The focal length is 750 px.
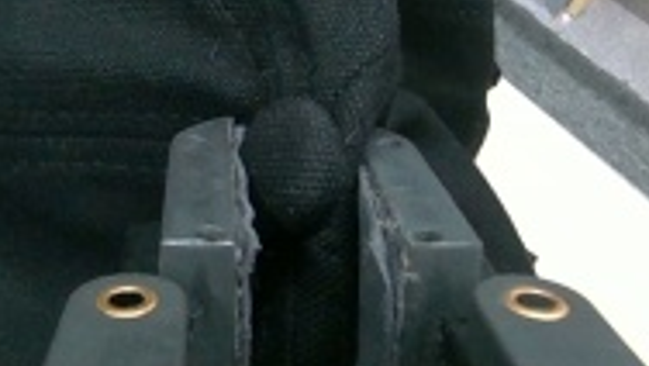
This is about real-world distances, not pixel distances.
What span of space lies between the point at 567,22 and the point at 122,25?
1664 millimetres

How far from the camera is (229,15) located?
109 millimetres

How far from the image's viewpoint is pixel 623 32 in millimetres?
1671

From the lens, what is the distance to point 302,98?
0.106 metres

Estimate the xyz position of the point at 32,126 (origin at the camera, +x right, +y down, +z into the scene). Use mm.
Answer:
(-49, -10, 121)

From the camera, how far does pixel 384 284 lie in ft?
0.280

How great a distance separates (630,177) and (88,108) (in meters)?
1.468

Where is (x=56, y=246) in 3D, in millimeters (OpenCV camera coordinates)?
(-47, 11, 128)

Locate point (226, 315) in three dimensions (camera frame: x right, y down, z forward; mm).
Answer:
(-11, 14, 79)

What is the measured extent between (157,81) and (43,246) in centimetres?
4.1

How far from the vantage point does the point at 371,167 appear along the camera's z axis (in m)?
0.098

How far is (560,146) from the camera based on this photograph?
603 millimetres

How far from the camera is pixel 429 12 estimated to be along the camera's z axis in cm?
17.5

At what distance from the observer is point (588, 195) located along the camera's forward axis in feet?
1.901

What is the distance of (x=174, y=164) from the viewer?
93mm

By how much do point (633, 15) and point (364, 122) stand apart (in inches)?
69.88

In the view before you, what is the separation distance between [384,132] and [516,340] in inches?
2.10
